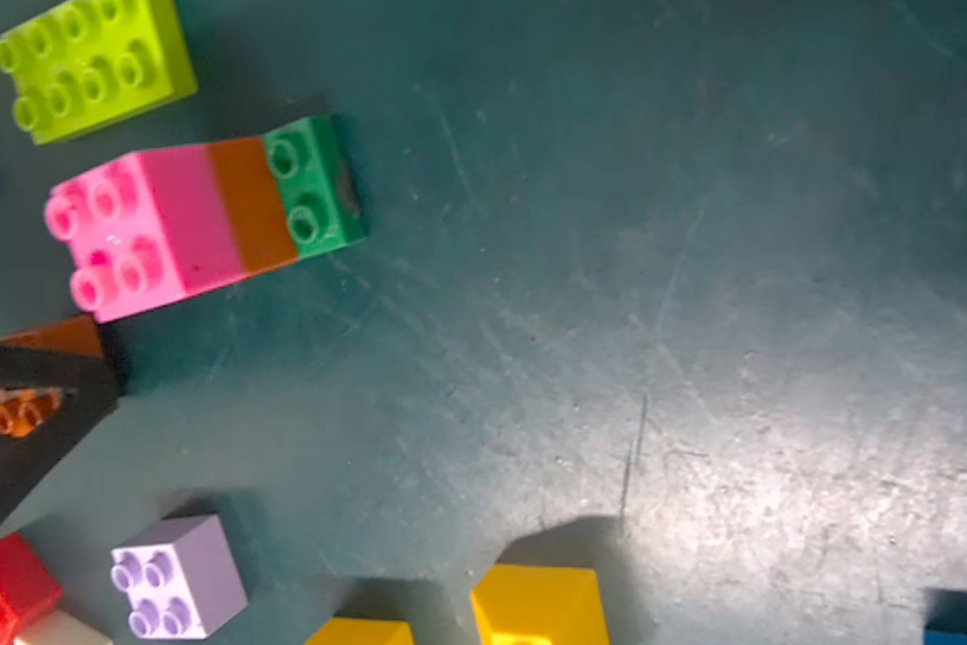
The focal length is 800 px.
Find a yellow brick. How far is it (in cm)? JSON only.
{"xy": [540, 621], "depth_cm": 19.1}
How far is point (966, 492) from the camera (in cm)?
16.4
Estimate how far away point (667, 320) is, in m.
0.183
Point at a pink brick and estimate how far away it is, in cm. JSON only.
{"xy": [138, 216], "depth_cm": 18.0}
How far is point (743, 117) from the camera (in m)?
0.165
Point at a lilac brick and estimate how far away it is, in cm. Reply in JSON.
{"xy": [178, 582], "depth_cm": 25.7}
